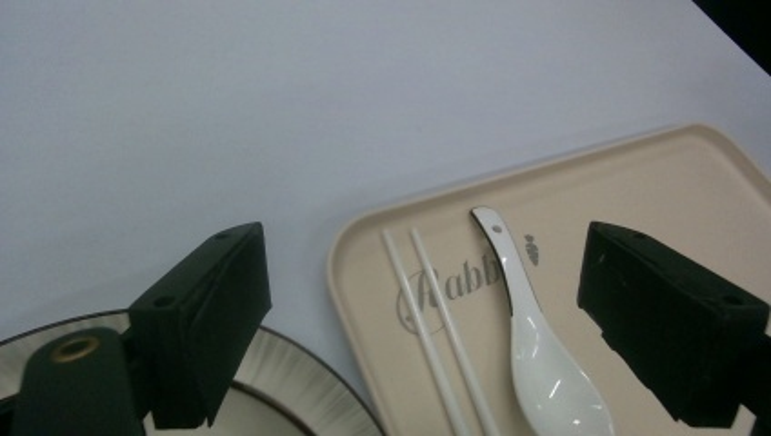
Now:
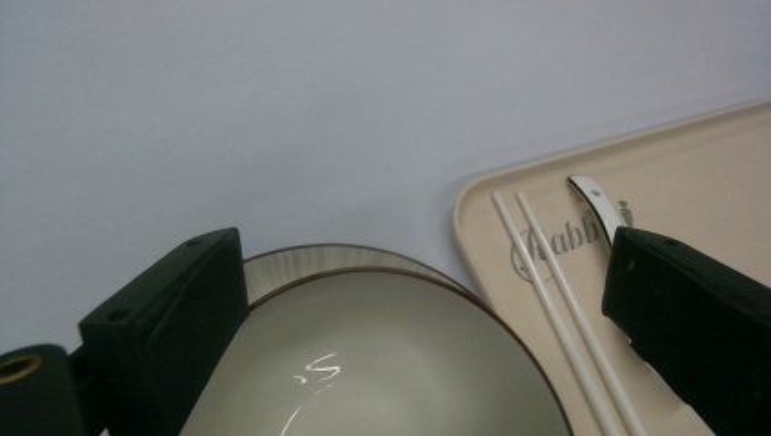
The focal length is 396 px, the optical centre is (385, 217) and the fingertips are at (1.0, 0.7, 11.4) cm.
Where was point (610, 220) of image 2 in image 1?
[509, 260]
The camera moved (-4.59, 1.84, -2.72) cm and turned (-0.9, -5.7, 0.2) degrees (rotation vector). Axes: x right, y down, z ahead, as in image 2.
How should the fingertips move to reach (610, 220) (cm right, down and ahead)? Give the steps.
Match in image 1: (509, 260)
Lens distortion: small
Corrected for the turn = (509, 260) rotated by (0.9, 5.7, -0.2) degrees = (554, 255)
Shift in x = 554 - 610 = -56 px
Pixels from centre = 554 - 385 = 169 px
Depth = (focal length × move right - pixels from centre × move ahead) / shift = (396 × (-4.59) - 169 × (-2.72)) / (-56) = (-1817.64 - (-459.68)) / (-56) = -1357.96 / (-56) = 24.2 cm
Right of the camera = (x - centre x) × depth / focal length = (610 - 385) × 24.2 / 396 = 13.8 cm
Down from the camera = (y - centre y) × depth / focal length = (220 - 217) × 24.2 / 396 = 0.2 cm
Offset = (right, down, depth) - fingertips = (13.8, 0.2, 24.2) - (1.0, 0.7, 11.4) = (12.8, -0.5, 12.8) cm
If I closed now, would that point be between the fingertips? no
